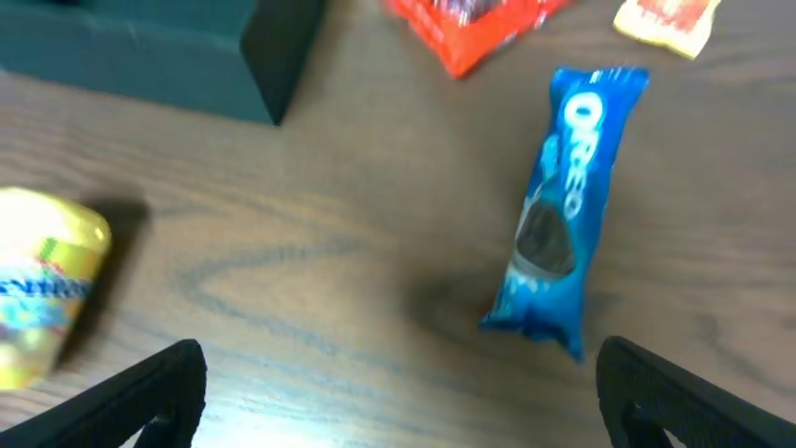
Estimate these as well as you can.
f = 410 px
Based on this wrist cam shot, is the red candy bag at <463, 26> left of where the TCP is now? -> nope
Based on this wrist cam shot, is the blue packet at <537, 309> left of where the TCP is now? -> nope
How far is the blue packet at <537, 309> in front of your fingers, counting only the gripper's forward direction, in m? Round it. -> 0.10 m
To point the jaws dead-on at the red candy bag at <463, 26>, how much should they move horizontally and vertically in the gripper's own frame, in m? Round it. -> 0.05 m right, 0.08 m up
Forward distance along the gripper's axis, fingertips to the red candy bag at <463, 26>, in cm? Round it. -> 24 cm
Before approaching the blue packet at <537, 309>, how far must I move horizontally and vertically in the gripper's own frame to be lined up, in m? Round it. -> 0.07 m right, 0.05 m down
